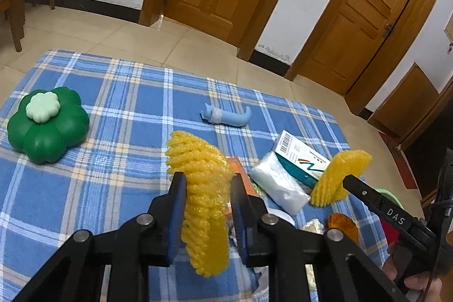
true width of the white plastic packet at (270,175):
1.2 inches.
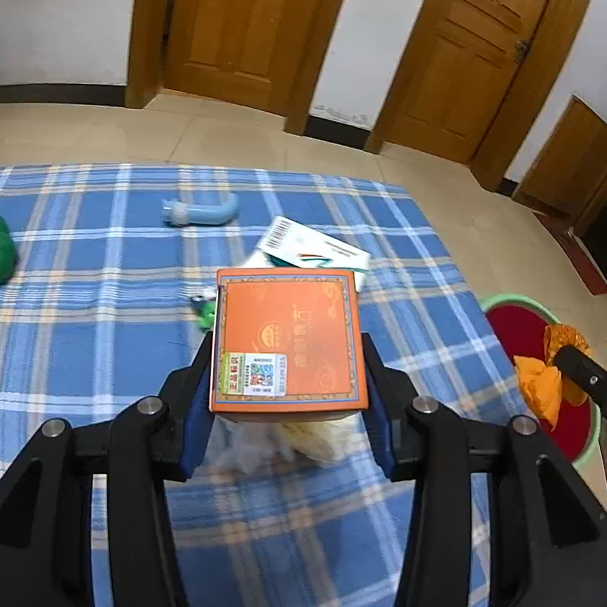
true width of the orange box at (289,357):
1.7 inches.
